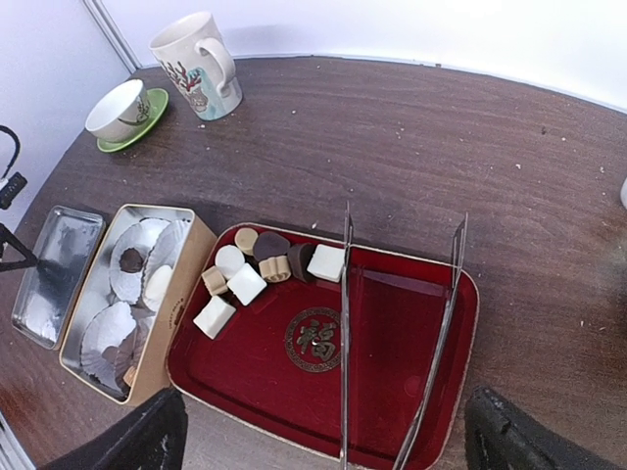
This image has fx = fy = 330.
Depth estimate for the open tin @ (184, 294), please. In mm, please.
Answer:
approximately 284mm
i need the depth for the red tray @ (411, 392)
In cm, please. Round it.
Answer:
approximately 23cm
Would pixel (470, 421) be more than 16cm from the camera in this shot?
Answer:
no
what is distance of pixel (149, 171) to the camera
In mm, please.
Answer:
approximately 423mm
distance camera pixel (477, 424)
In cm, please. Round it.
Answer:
approximately 8cm
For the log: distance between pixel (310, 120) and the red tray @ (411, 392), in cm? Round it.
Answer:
approximately 32cm
